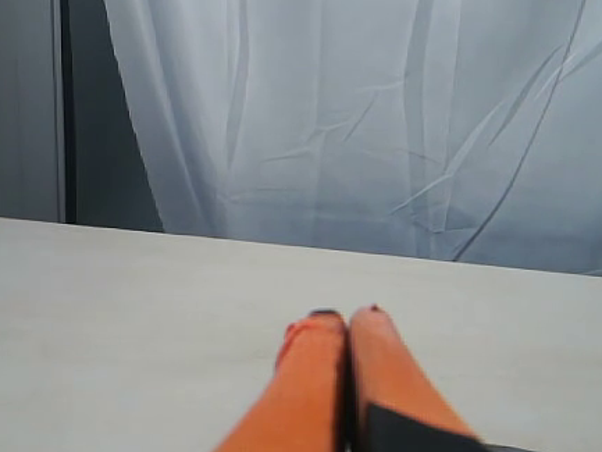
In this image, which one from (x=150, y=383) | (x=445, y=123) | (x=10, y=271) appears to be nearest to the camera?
(x=150, y=383)

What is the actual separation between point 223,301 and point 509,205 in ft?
1.277

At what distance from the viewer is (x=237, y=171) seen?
2.720ft

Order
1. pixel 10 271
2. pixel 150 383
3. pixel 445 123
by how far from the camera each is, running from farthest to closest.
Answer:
pixel 445 123, pixel 10 271, pixel 150 383

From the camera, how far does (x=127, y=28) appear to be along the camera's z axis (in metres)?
0.780

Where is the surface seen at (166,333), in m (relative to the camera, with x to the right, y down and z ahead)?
(-0.110, 0.087, 0.577)

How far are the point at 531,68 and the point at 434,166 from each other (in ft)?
0.518

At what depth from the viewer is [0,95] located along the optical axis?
904mm

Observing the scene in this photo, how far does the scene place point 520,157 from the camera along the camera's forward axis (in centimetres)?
80.4

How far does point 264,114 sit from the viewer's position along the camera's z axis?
0.802 metres

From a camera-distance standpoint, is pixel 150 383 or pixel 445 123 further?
pixel 445 123

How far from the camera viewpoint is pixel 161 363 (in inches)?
21.17

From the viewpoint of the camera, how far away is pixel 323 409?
0.086 meters

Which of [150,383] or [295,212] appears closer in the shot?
[150,383]

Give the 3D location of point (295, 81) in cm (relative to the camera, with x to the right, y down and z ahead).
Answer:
(-0.7, -16.8, 78.7)

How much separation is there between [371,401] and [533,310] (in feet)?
2.056

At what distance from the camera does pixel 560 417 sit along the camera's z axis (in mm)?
515

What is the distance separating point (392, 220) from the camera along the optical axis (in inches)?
33.20

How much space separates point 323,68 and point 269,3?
3.73 inches

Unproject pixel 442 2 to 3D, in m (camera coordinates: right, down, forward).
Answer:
(0.159, -0.251, 0.748)

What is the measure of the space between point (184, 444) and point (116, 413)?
56 mm

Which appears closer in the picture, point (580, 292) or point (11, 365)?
point (11, 365)

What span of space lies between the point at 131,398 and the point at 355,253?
33.0 cm
